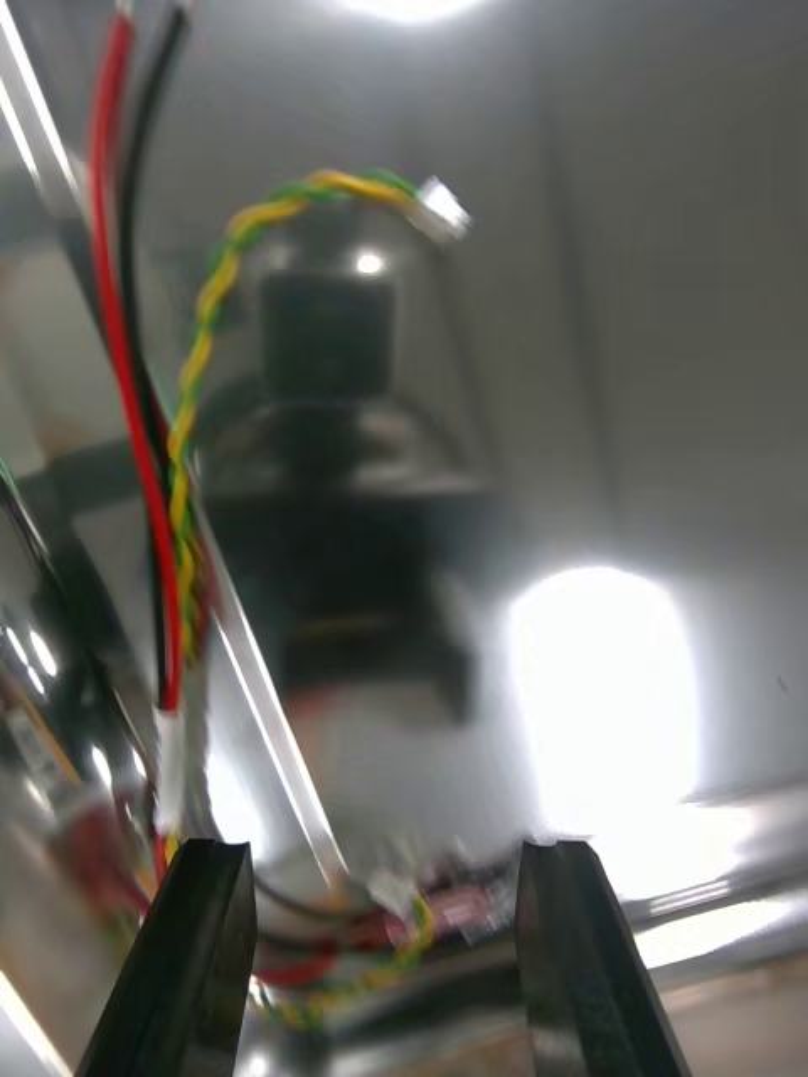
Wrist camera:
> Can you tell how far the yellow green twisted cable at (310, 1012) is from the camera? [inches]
Roughly 5.7in.
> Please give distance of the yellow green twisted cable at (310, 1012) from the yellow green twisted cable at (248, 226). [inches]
6.2in or so.
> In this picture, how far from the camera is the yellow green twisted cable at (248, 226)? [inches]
Its depth is about 3.7in.
